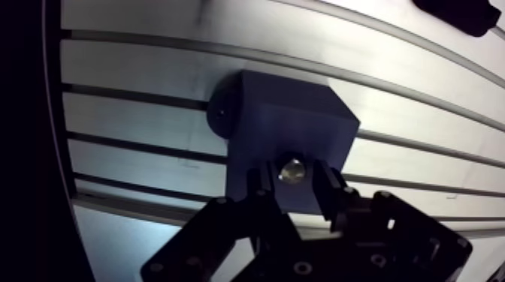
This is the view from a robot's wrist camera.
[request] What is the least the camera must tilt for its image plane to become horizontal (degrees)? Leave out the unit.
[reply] 29
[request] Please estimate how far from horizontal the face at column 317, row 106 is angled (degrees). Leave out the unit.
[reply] 89
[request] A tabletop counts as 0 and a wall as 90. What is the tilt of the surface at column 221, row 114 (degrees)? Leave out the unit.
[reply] 11
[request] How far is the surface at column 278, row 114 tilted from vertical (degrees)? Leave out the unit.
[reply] 84
